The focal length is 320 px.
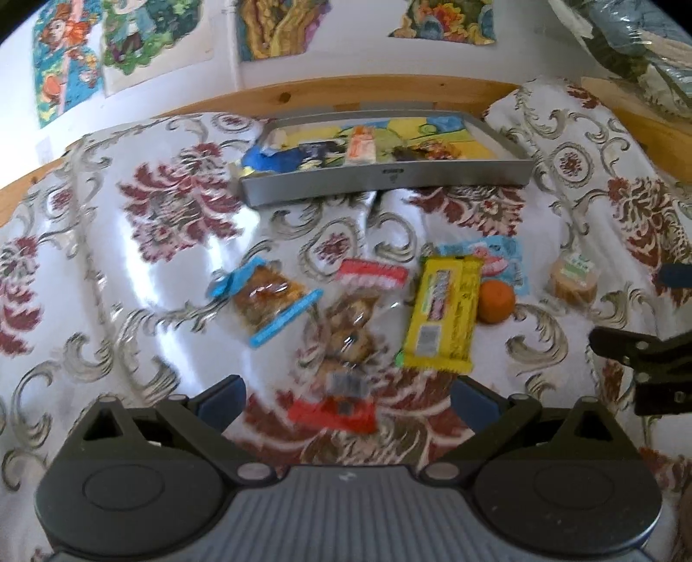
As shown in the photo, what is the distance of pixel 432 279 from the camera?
26.4 centimetres

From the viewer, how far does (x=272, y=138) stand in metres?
0.47

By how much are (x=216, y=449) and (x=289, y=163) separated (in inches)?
16.36

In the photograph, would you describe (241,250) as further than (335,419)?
Yes

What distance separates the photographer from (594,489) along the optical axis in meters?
0.04

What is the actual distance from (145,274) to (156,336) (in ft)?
0.26

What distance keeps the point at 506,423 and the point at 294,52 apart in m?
0.65

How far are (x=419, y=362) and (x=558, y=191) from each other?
0.29 metres

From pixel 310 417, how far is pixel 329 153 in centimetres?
37.1

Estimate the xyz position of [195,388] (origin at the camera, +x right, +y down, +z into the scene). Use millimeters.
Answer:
(-101, 58, 188)

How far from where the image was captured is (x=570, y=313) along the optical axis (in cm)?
23.3

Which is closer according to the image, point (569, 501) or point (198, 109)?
point (569, 501)

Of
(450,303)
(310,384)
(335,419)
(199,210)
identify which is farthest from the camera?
(199,210)

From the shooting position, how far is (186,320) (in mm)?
243

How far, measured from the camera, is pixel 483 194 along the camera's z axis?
323mm

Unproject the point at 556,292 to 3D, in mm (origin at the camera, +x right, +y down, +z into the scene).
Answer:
(193, -7, 253)

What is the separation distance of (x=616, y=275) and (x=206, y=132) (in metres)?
0.52

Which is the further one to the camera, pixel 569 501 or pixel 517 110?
pixel 517 110

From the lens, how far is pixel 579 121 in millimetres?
311

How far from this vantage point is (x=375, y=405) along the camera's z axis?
19.9 cm

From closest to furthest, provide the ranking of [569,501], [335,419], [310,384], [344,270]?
[569,501], [335,419], [310,384], [344,270]

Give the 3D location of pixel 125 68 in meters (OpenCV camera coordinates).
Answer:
(-0.463, -0.478, 0.404)

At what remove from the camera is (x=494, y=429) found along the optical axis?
74 millimetres
